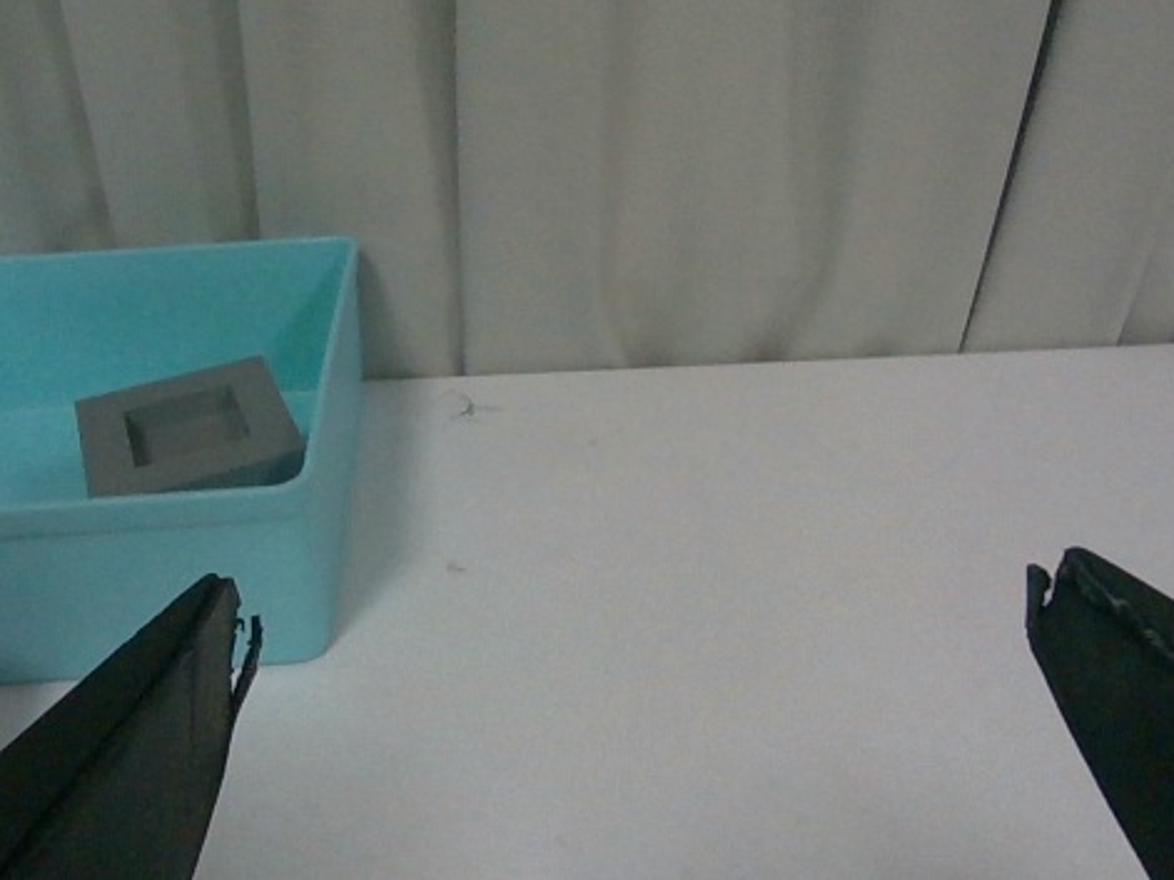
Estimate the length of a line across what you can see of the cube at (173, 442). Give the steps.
Actual span ≈ 8.8 cm
Edges: (84, 465), (287, 414)
Span in pixels = √((287 - 84)² + (465 - 414)²) = 209 px
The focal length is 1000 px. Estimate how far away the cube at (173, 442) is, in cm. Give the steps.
Distance from the camera = focal length · actual span / span in pixels = 1000 · 8.8 / 209 = 42.1 cm
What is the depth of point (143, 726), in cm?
7.9
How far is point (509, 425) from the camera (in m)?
0.580
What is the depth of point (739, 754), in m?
0.389
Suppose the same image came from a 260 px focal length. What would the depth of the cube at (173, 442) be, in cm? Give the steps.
Distance from the camera = focal length · actual span / span in pixels = 260 · 8.8 / 209 = 10.9 cm
